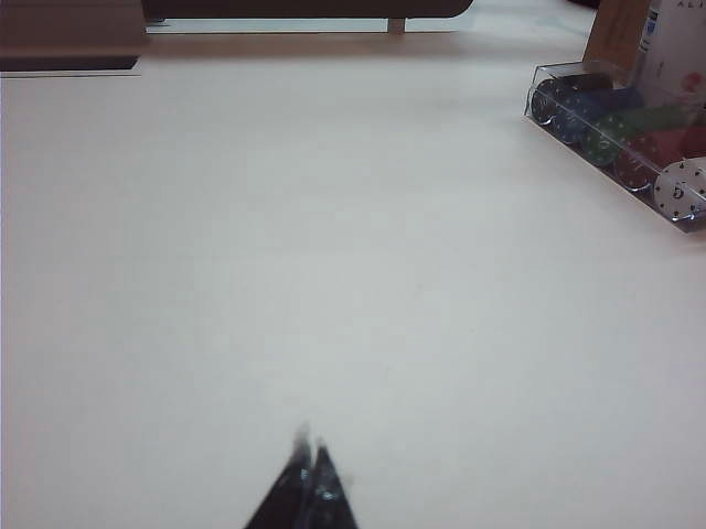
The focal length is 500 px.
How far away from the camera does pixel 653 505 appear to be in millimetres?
203

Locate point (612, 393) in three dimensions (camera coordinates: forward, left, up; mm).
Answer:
(244, -122, -63)

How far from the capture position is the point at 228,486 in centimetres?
20.3

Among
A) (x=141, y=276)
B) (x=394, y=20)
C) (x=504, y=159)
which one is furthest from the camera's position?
(x=394, y=20)

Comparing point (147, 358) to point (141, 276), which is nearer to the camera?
point (147, 358)

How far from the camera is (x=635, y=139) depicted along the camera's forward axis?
1.245ft

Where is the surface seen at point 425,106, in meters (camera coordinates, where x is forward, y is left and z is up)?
(0.507, -0.066, 0.158)

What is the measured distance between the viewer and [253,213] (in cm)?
35.2

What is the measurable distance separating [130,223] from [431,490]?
25.7 cm

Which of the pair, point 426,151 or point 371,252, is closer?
point 371,252

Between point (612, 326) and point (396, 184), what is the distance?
0.18 meters

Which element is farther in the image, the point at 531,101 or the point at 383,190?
the point at 531,101

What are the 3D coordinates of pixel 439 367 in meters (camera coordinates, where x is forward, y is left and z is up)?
(0.253, -0.040, -0.053)

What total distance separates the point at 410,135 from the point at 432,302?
0.22 m

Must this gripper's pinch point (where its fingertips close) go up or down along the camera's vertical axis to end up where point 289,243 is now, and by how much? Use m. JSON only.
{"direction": "up", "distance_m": 0.050}

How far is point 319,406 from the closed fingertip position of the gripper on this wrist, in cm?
14.1

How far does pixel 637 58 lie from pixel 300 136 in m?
0.31

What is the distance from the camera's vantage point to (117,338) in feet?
0.86

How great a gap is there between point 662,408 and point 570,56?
533 millimetres

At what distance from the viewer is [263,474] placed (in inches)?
8.17

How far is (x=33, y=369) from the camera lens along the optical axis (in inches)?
9.63

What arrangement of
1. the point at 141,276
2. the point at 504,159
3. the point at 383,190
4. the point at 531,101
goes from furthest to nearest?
the point at 531,101 → the point at 504,159 → the point at 383,190 → the point at 141,276

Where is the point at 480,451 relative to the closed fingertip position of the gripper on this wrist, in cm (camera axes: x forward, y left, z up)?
(12.3, -6.1, -4.5)

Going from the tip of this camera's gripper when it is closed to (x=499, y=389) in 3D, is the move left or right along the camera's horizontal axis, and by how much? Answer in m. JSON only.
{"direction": "right", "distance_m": 0.077}

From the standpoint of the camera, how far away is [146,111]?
477 mm

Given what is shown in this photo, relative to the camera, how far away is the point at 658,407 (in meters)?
0.24

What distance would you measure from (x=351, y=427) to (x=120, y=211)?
0.23 m
